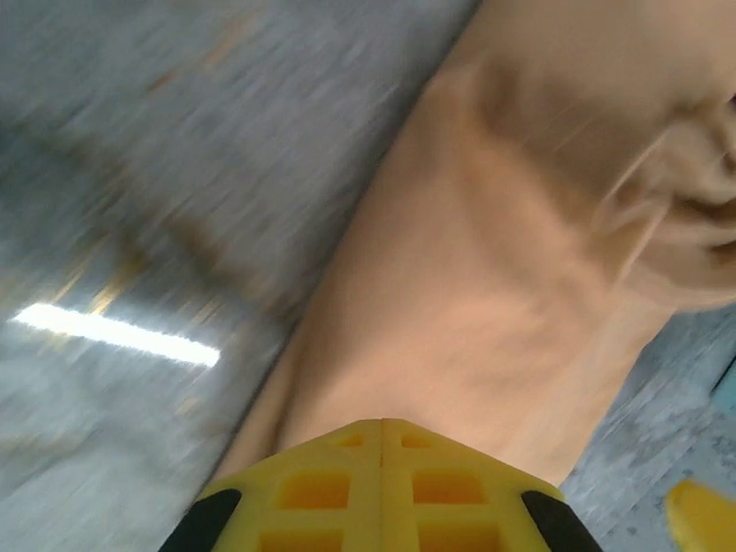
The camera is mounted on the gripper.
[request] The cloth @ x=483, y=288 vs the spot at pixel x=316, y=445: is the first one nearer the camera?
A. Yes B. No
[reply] B.
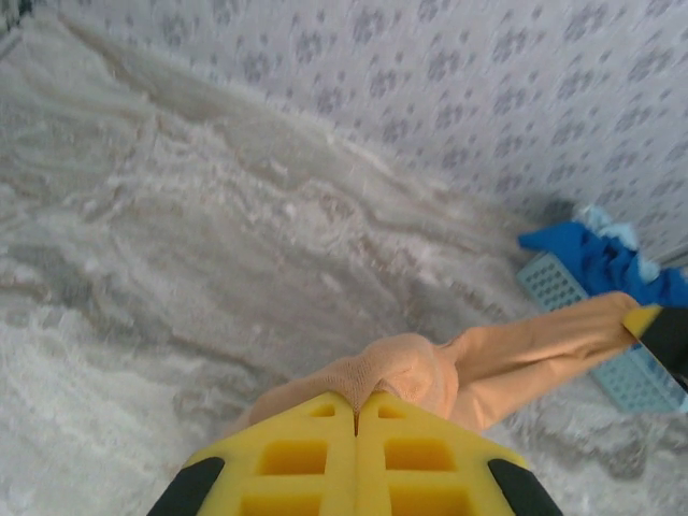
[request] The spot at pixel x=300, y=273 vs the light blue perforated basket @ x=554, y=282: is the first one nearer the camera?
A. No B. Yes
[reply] B.
